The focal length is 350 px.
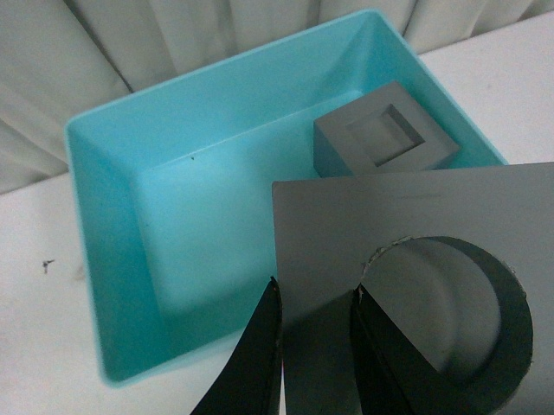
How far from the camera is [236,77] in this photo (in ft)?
1.081

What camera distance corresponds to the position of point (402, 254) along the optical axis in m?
0.112

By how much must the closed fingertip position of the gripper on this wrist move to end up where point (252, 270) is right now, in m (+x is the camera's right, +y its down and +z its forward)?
(-0.032, 0.034, 0.232)

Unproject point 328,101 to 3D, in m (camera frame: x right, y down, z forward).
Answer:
(0.061, -0.131, 0.405)

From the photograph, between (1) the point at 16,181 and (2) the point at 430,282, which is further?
(1) the point at 16,181

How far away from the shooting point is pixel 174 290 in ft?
1.085

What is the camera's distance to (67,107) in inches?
12.39

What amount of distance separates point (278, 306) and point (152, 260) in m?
0.288

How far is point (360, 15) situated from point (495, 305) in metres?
0.307

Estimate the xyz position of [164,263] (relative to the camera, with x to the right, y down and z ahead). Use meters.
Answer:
(-0.111, 0.050, 0.344)

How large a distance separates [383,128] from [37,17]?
0.279 m

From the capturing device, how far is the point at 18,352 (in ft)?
1.079

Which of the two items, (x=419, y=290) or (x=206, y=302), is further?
(x=206, y=302)

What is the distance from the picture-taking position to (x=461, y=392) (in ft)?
0.343

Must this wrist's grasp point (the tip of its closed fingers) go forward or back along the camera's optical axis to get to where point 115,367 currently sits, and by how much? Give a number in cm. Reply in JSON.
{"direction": "forward", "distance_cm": 12.4}

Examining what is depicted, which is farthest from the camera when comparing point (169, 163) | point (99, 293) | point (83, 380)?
point (169, 163)

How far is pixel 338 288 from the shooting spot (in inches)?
3.70

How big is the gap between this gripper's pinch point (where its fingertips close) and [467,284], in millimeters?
52

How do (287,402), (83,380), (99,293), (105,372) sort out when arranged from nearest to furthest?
(287,402) → (105,372) → (99,293) → (83,380)

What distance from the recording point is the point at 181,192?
377 millimetres

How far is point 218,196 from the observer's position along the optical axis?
37.1 centimetres

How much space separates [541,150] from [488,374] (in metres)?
0.361

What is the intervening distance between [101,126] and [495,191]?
32.2 cm

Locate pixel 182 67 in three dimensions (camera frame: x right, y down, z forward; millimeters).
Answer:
(-87, -134, 316)

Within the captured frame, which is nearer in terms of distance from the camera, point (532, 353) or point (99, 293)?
point (532, 353)

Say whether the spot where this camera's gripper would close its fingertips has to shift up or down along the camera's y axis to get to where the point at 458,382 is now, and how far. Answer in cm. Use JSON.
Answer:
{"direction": "down", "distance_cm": 3.1}

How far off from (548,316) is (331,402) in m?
0.064
